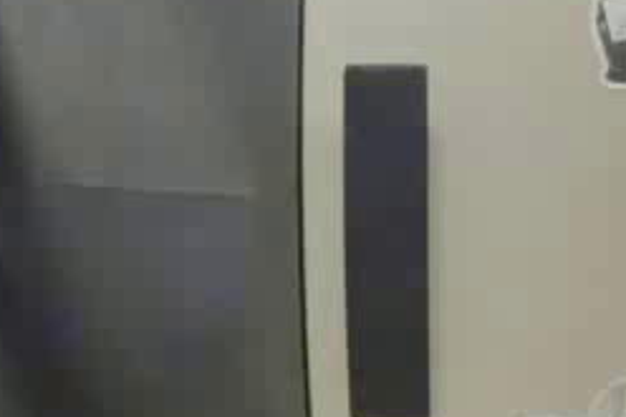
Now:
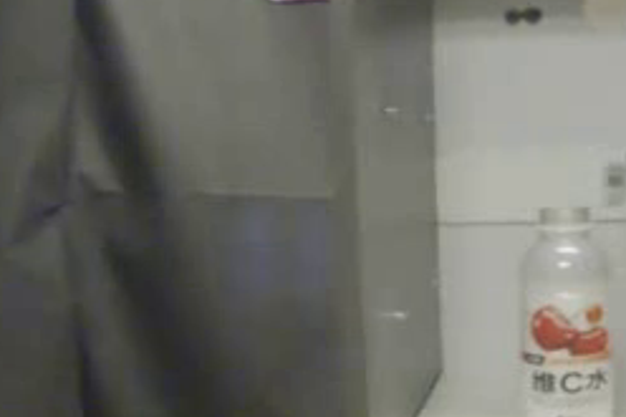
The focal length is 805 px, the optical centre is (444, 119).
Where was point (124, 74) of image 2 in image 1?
out of view
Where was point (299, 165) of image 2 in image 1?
[193, 155]
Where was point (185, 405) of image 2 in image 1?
out of view
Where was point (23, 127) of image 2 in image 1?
out of view
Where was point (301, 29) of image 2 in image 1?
out of view
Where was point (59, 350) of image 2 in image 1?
out of view
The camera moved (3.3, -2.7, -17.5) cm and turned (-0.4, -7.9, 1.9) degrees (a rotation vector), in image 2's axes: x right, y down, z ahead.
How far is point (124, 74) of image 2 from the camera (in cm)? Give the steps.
Match in image 1: out of view, so can't triangulate
Estimated depth: about 131.5 cm
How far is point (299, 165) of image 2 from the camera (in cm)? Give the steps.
Match in image 1: (193, 155)
Lens distortion: too large to triangulate
Estimated depth: about 125.6 cm
